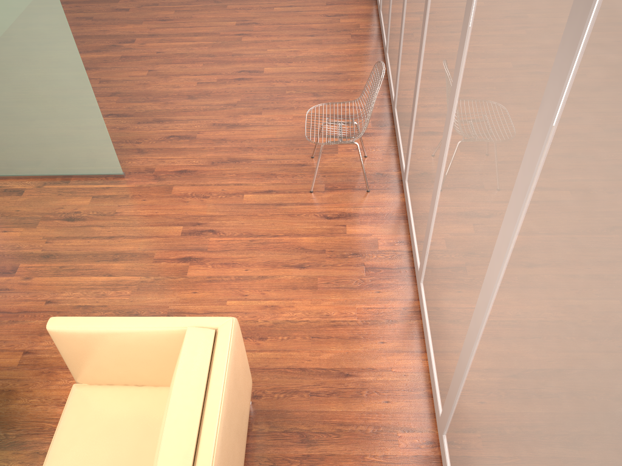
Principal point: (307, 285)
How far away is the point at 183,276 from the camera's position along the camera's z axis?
12.0 feet

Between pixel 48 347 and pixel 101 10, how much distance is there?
5119mm

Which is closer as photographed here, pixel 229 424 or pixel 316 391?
pixel 229 424

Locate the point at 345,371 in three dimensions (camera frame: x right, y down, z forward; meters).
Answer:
(0.22, 0.50, 3.12)

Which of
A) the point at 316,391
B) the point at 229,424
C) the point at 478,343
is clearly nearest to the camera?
the point at 478,343

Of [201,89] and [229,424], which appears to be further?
[201,89]

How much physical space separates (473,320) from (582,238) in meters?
0.94

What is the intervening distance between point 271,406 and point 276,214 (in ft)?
5.26

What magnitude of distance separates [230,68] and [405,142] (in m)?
2.42

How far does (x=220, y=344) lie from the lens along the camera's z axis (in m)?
2.31

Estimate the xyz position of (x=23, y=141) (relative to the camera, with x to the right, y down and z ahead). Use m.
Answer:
(-2.21, -1.12, 4.18)

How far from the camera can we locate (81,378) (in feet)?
8.68

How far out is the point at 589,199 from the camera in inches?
46.2

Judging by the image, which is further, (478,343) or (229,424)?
(229,424)

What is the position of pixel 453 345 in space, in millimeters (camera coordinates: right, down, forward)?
(681, 282, 2495)

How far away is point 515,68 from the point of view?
1640 mm

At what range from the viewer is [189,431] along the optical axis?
2025 millimetres

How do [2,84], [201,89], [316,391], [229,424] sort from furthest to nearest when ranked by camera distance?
[201,89], [2,84], [316,391], [229,424]

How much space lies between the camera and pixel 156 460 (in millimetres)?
1952

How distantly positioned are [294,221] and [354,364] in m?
1.31

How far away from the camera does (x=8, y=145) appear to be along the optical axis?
422cm

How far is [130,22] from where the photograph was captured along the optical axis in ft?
20.9

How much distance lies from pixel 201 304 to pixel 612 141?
2.78 m
